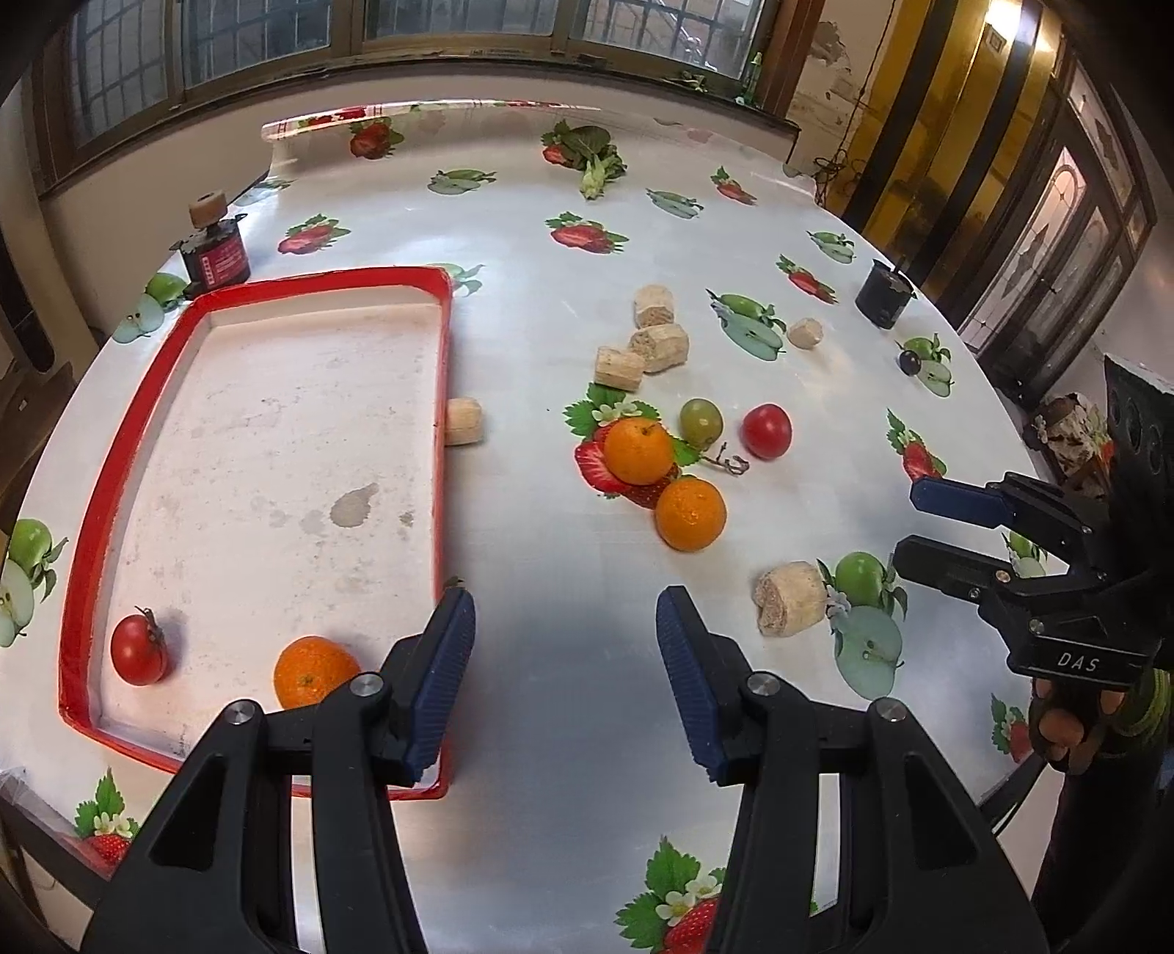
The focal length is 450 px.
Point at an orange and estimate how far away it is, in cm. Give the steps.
Pixel: (690, 508)
Edges: (664, 540), (716, 488)
Size in pixels = sqrt((716 - 664)**2 + (540 - 488)**2) = 74 px
Actual size ~ 3.5 cm
Depth = focal length * actual size / size in pixels = 450 * 3.5 / 74 = 21.3 cm
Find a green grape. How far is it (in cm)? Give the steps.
Pixel: (698, 415)
Edges: (683, 406), (716, 439)
Size in pixels = sqrt((716 - 683)**2 + (439 - 406)**2) = 47 px
Actual size ~ 2.7 cm
Depth = focal length * actual size / size in pixels = 450 * 2.7 / 47 = 25.9 cm
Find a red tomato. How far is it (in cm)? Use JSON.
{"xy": [768, 425], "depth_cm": 24.6}
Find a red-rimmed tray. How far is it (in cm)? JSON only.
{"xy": [271, 485], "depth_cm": 20.0}
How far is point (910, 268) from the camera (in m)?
1.039
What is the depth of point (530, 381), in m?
0.266
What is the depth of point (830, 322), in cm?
38.7
